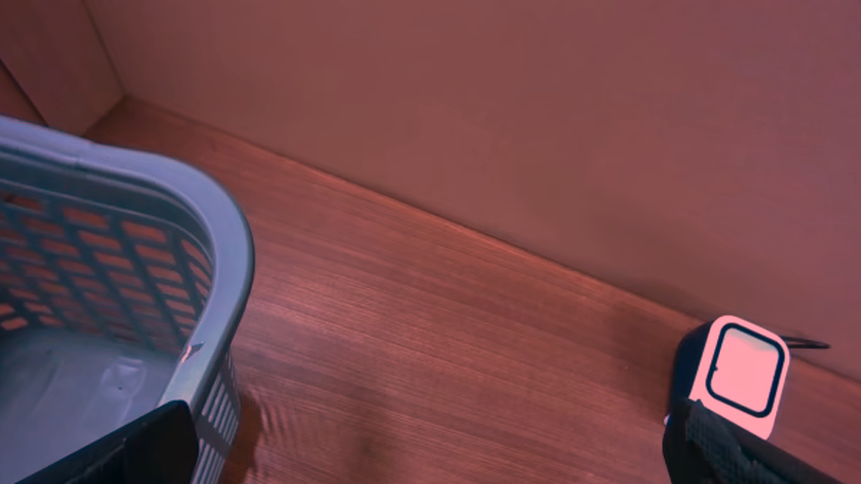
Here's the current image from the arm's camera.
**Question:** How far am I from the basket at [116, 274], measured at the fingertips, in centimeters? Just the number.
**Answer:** 31.5

